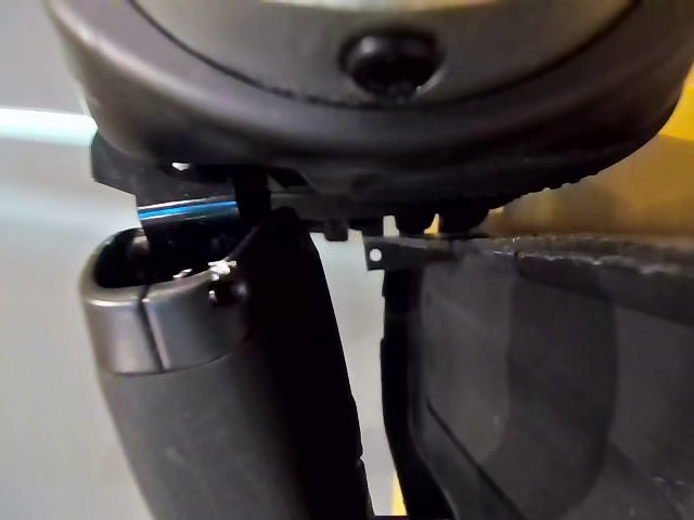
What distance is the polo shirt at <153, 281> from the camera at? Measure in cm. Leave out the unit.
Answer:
polo shirt not visible
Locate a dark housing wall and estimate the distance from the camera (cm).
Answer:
<542, 368>, 6.4 cm
